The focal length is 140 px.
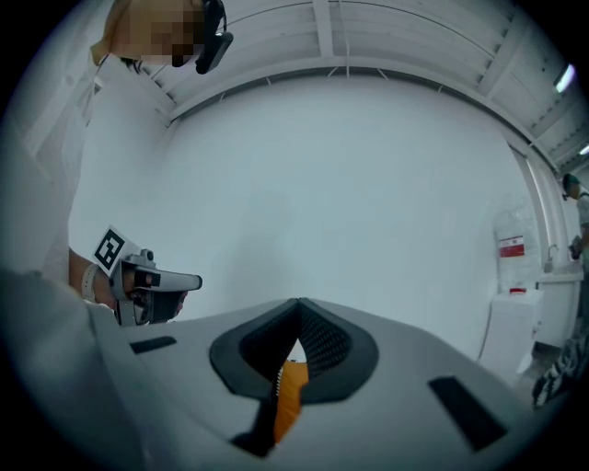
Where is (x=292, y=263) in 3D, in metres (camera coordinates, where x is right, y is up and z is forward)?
(-0.022, -0.136, 0.608)

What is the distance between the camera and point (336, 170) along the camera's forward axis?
66.5 cm

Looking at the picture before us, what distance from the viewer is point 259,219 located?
2.258ft

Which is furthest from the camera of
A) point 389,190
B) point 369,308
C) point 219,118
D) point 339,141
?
point 219,118

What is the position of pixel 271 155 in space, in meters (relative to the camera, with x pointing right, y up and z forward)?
(-0.158, 0.473, 0.769)

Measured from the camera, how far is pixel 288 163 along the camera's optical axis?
0.730 m

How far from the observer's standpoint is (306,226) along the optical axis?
634 mm

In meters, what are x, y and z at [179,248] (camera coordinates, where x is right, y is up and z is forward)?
(-0.767, -0.103, 0.750)

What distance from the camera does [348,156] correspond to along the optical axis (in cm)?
67.0

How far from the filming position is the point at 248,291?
2.019 ft

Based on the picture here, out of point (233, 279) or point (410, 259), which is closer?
point (410, 259)

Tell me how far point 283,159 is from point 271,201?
27.2 cm

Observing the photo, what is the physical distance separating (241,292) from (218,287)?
0.145 metres

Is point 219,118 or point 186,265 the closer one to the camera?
point 186,265

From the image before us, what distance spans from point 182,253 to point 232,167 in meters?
0.641

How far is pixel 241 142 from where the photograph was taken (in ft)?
2.805

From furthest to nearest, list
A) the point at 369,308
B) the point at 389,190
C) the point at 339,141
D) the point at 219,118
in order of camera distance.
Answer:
the point at 219,118 → the point at 339,141 → the point at 389,190 → the point at 369,308

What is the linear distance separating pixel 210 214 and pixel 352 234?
79.8cm

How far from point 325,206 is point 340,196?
91 mm

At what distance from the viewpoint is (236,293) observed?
622 millimetres

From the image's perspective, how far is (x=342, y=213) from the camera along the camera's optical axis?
61.5 centimetres

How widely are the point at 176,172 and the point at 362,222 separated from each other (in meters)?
1.497
